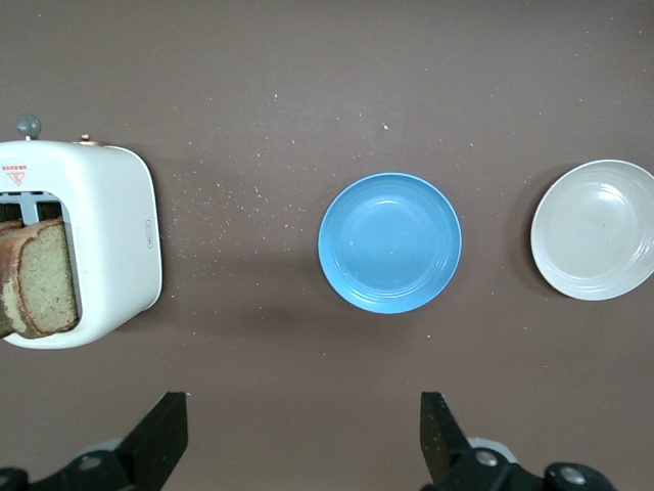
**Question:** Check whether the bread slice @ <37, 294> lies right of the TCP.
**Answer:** nope

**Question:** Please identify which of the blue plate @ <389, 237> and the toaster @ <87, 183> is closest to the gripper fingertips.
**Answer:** Considering the blue plate and the toaster, the one nearest the gripper tips turns out to be the toaster.

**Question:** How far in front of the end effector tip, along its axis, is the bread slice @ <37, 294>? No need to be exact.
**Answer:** Measured along the approach axis, the fingertips are short of the bread slice @ <37, 294> by 8 in.

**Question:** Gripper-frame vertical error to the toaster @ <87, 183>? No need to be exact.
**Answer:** The gripper's vertical error to the toaster @ <87, 183>, expressed in its own frame, is 4 in up.

